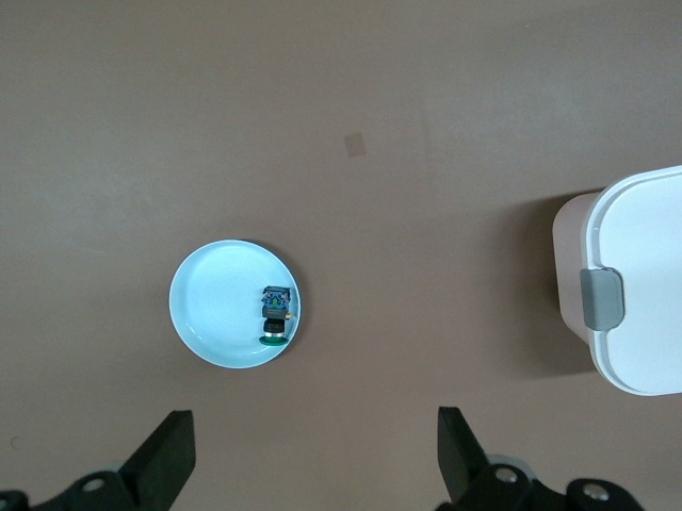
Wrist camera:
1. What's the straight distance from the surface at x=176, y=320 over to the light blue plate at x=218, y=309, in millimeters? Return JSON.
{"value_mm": 61}
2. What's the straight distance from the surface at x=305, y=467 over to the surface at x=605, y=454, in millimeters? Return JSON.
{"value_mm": 447}
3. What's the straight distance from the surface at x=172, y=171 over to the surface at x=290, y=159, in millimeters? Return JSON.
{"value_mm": 166}
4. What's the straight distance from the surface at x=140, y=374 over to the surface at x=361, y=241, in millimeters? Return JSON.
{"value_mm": 388}
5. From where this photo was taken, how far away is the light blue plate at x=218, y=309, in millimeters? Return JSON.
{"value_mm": 591}
